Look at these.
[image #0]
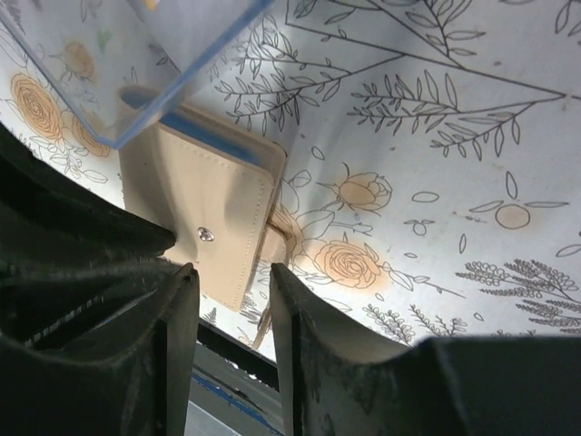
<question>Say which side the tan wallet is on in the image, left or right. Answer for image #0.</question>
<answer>left</answer>
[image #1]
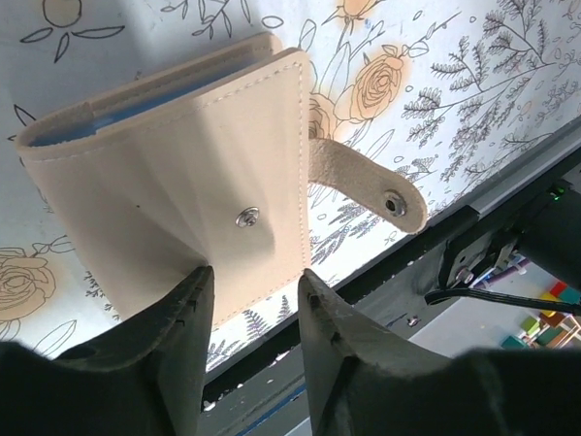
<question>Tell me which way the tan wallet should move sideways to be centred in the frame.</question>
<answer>right</answer>
